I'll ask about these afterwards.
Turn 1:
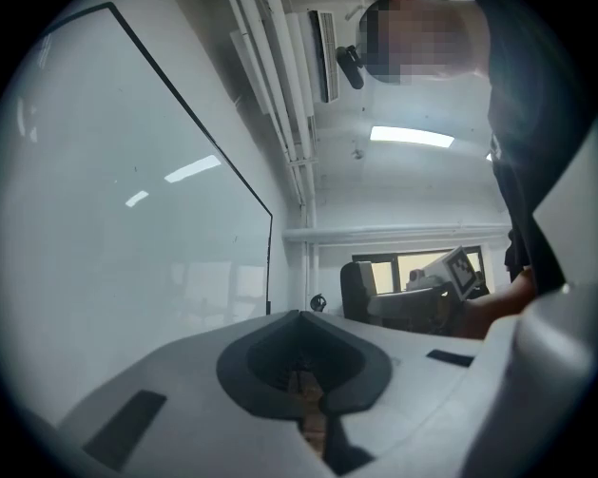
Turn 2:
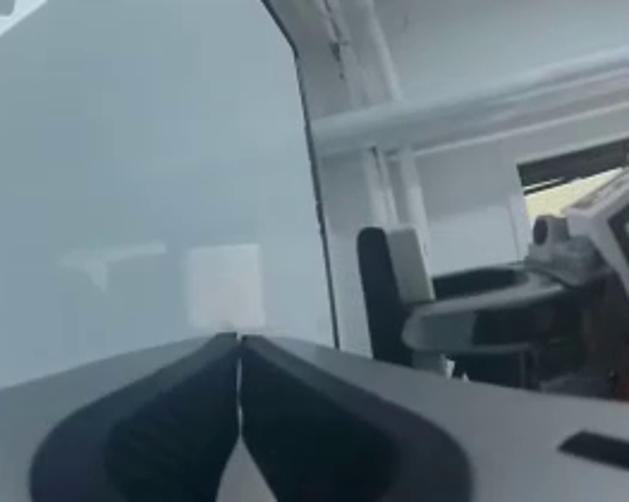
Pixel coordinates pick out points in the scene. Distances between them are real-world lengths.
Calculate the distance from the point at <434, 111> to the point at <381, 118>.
26 cm
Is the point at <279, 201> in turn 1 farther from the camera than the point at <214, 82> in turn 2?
yep
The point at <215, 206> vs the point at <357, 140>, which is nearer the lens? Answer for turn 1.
the point at <215, 206>
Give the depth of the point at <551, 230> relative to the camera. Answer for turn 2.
24 cm
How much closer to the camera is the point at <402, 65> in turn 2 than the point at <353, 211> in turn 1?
57 cm
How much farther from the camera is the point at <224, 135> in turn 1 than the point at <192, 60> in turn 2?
67 cm
